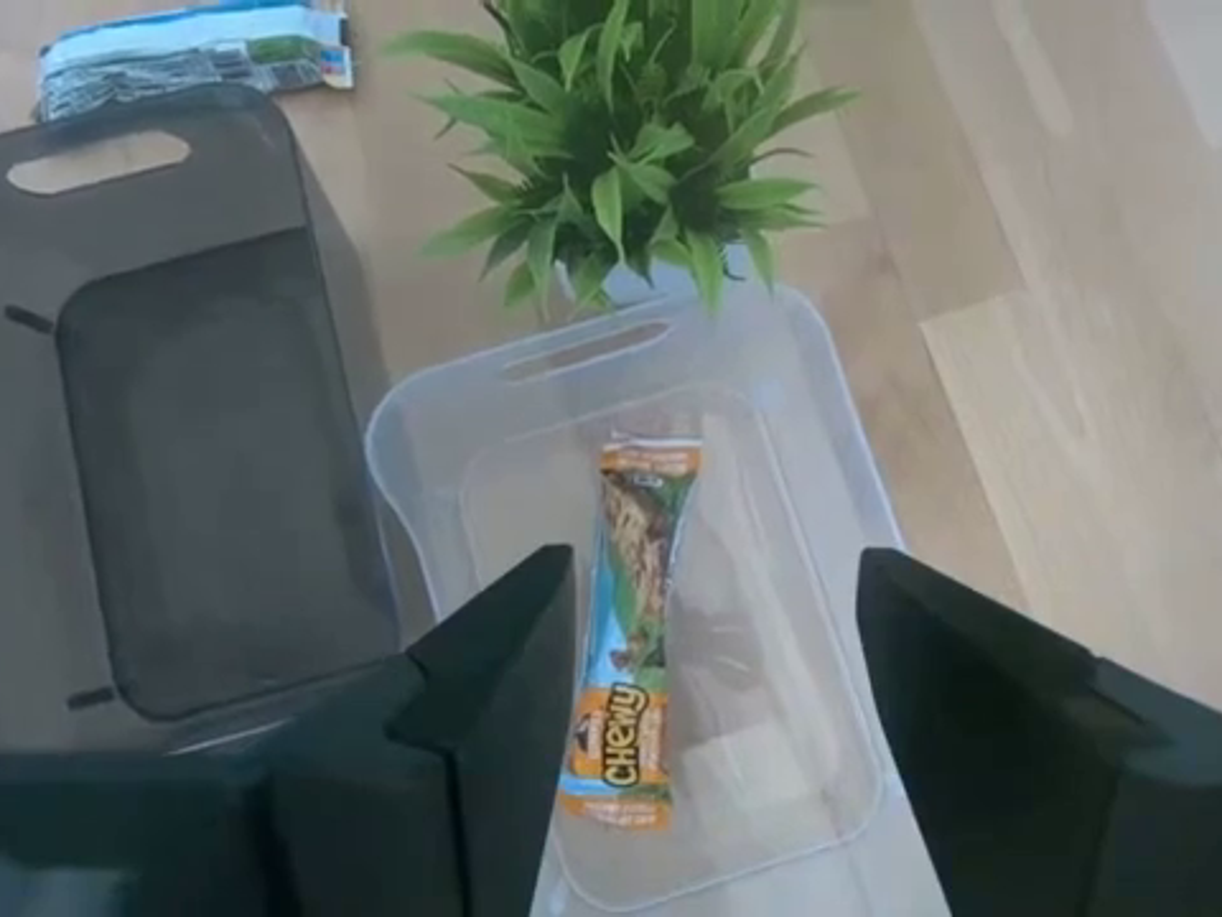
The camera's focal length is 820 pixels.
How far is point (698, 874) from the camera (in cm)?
28.4
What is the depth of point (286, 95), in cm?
33.6
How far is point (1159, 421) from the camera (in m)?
0.313
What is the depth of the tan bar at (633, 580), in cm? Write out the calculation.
True size ~ 13.0 cm
Endpoints: (612, 825), (646, 439)
Size in the image = sqrt((646 - 612)**2 + (825 - 439)**2) = 387 px
Distance from the camera = focal length * true size / size in the image = 820 * 13.0 / 387 = 27.5 cm
